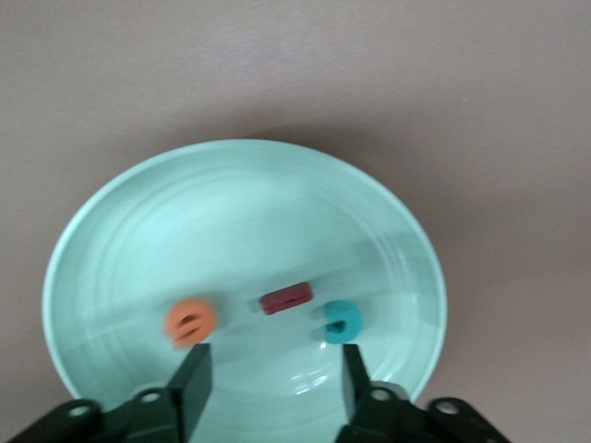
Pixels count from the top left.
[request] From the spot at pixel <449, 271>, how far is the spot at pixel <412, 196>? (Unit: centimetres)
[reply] 5 cm
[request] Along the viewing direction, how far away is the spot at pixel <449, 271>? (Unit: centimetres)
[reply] 21 cm
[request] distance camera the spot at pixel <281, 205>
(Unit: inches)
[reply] 7 in
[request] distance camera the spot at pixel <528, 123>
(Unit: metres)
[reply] 0.18 m
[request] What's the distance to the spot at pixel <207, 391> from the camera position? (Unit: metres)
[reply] 0.15 m
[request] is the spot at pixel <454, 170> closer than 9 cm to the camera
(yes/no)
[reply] No
